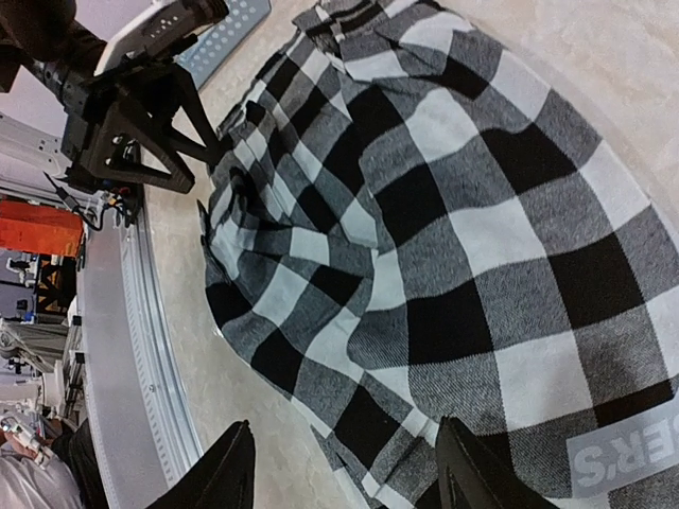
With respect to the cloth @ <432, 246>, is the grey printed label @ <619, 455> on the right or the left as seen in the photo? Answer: right
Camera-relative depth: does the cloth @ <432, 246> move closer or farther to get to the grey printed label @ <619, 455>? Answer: closer
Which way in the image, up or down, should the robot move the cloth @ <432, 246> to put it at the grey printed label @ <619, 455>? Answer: down
